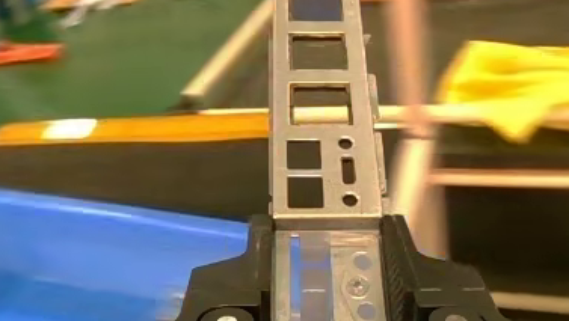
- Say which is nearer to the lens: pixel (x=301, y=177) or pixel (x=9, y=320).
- Pixel (x=301, y=177).
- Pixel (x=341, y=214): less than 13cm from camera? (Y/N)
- N.
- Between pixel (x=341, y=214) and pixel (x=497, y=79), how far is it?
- Around 88.0cm.
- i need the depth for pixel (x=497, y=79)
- Around 98.0cm.
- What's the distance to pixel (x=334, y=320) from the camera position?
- Around 14.5cm.
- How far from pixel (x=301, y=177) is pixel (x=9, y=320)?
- Around 34.2cm.
